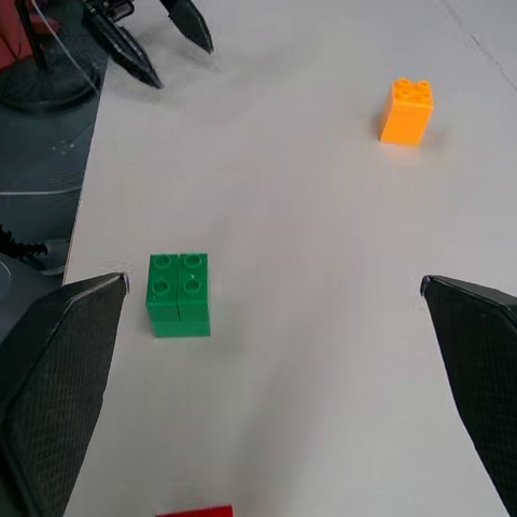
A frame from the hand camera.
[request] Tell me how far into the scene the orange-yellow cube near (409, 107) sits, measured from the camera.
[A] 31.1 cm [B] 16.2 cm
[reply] A
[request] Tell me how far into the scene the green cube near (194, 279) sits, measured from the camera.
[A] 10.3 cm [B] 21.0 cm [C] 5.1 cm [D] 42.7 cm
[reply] B
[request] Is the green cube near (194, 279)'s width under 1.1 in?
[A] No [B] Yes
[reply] B
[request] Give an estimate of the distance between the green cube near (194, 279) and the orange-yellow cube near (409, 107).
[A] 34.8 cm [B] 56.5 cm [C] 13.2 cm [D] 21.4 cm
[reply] D
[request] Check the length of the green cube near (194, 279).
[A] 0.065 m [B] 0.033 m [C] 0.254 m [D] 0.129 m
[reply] B
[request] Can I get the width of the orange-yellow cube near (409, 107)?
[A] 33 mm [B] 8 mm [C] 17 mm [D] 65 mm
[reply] A
